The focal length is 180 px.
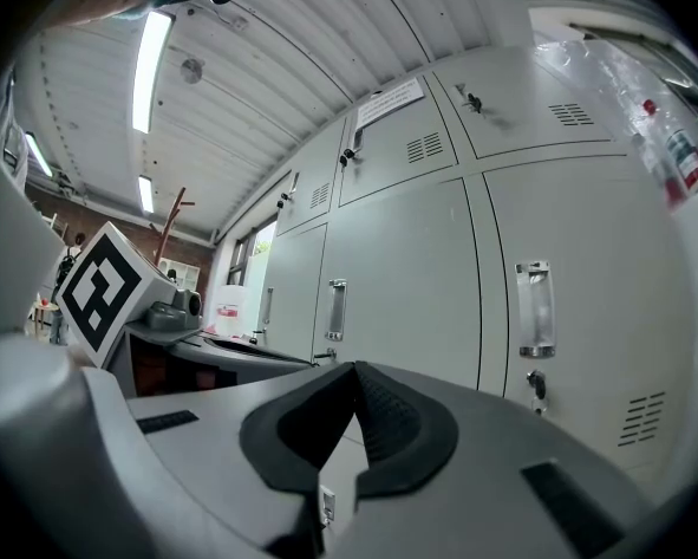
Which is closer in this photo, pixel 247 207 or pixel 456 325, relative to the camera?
pixel 456 325

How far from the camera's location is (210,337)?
0.130 metres

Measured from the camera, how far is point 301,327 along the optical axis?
381 millimetres

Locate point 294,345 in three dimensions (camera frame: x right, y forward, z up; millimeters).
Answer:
(-124, 385, -151)

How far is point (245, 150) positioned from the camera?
166.6cm

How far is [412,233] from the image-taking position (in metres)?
0.259

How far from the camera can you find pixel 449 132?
0.794 feet

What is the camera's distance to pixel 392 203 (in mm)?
294

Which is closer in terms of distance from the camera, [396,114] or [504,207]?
[504,207]

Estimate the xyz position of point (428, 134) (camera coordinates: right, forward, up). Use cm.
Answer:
(15.5, 27.1, 28.7)

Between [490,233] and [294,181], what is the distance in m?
0.650

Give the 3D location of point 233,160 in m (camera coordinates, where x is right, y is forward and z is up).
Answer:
(-1.496, 1.785, 1.516)

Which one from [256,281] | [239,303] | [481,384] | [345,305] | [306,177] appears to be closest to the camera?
[481,384]

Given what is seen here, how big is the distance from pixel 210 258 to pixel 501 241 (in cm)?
509.9

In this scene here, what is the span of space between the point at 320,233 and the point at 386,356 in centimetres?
30.2

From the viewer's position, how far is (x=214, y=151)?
1603 millimetres

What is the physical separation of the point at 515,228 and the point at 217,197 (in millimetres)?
3684

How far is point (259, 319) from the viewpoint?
52.6cm

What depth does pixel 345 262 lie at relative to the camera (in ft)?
1.109

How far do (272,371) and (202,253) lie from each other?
5.007m

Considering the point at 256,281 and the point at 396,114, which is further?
the point at 256,281

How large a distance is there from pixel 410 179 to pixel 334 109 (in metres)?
1.710

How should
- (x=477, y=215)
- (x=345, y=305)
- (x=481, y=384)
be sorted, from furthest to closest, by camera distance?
1. (x=345, y=305)
2. (x=477, y=215)
3. (x=481, y=384)
